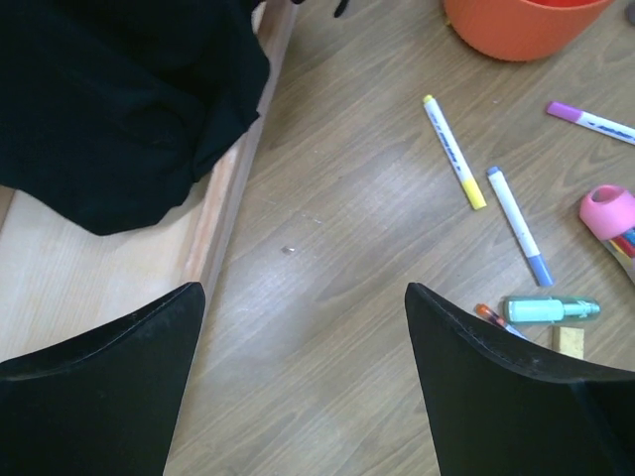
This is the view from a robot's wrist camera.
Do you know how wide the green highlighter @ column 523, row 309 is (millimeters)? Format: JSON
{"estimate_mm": 24}
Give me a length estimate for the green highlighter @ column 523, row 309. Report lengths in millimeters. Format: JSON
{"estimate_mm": 87}
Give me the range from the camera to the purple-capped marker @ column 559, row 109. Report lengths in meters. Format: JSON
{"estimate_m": 0.378}
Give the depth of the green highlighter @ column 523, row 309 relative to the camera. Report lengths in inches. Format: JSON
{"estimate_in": 13.8}
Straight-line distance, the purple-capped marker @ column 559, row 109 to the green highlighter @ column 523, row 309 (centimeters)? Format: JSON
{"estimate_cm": 20.0}
